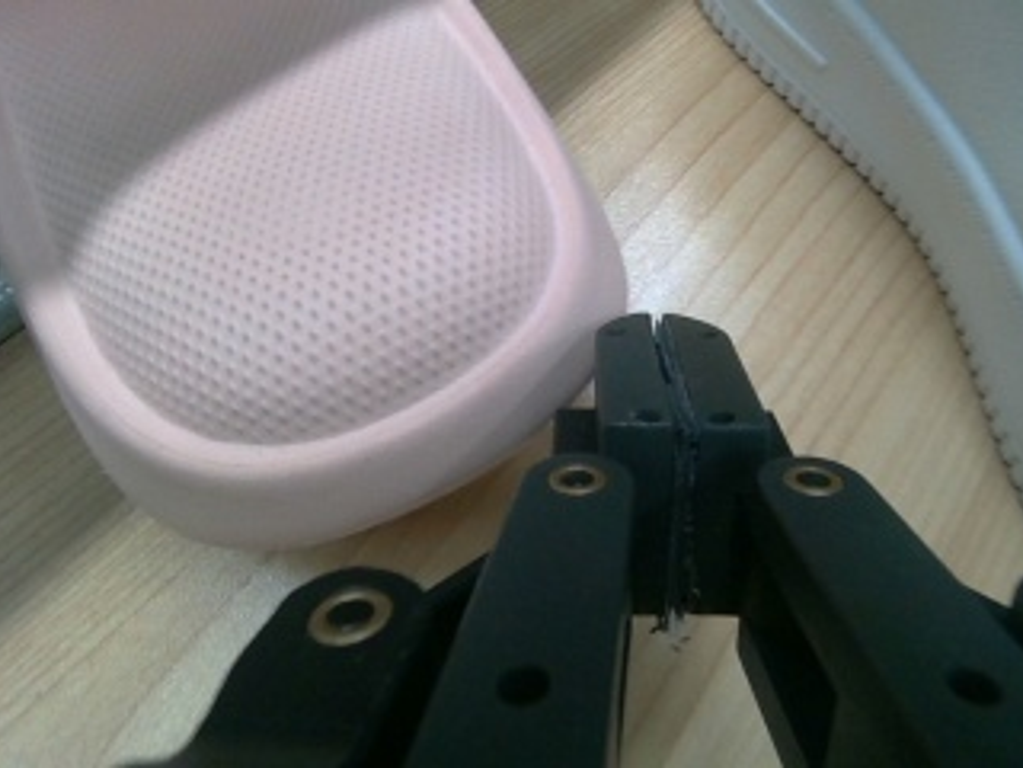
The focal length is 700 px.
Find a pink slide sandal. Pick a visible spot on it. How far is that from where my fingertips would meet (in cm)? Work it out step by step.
Where the fingertips would meet: pixel (672, 396), depth ≈ 11.2 cm
Pink slide sandal: pixel (286, 289), depth ≈ 9.3 cm
Ahead = object depth - fingertip depth = 9.3 - 11.2 = -1.9 cm
Right of the fingertips ≈ -5.3 cm
Down from the fingertips ≈ -1.5 cm
Total distance = √(ahead² + right² + down²) = √((-1.9)² + (-5.3)² + (-1.5)²) = 5.8 cm
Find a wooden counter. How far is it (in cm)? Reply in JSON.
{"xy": [829, 270], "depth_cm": 16.0}
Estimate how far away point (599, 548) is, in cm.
6.4
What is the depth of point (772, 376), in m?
0.148
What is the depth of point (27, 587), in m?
0.117
